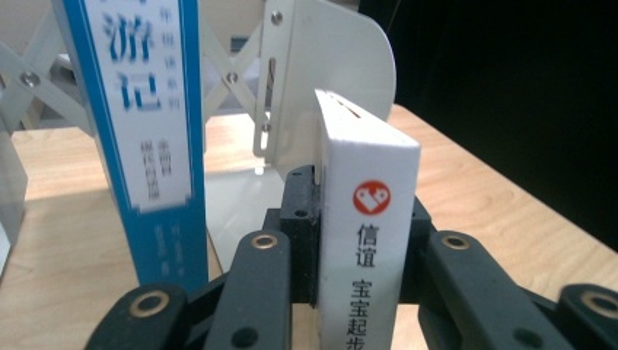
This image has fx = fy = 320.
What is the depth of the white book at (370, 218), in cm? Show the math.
Actual size ≈ 2.0 cm
Opposite edges: (321, 219), (410, 218)
Size in pixels = √((410 − 321)² + (219 − 218)²) = 89 px
Depth = focal length × actual size / size in pixels = 320 × 2.0 / 89 = 7.2 cm
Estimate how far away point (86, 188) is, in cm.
27.0
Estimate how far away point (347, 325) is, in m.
0.078
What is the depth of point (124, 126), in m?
0.087
